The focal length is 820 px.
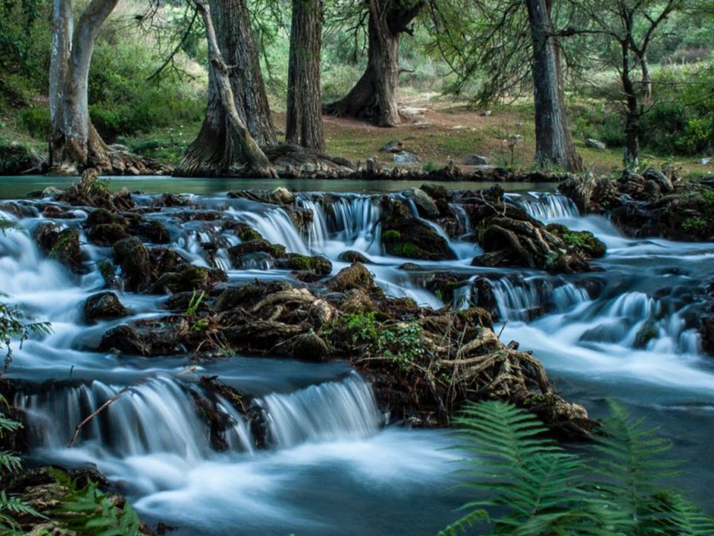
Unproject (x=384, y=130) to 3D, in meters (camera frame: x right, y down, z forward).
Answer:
(1.00, -5.10, 30.88)

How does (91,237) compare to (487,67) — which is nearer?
(91,237)

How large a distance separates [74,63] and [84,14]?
121cm

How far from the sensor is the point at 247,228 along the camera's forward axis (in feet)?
34.2

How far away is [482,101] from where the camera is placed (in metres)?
21.8

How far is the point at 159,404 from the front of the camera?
530cm

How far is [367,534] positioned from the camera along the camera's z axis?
4.33m

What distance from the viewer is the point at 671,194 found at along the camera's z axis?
46.1ft

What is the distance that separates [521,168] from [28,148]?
43.0ft

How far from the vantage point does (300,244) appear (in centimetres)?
1156

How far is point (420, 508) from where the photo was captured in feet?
15.6

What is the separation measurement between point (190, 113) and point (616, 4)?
1626cm

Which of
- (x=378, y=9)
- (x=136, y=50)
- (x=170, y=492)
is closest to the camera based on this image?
(x=170, y=492)

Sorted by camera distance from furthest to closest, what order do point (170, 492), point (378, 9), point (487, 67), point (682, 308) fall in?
point (378, 9) > point (487, 67) > point (682, 308) > point (170, 492)

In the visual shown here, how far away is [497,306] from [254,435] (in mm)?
4357

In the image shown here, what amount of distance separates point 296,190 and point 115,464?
10.8m

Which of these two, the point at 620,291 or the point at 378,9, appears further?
the point at 378,9

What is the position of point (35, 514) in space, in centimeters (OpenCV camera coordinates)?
(-129, 99, 323)

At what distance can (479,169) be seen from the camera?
835 inches

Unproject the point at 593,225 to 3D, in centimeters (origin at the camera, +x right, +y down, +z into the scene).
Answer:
(386, -70, 1366)

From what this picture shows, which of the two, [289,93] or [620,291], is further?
[289,93]

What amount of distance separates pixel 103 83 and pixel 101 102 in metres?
1.36

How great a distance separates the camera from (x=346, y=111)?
33211mm
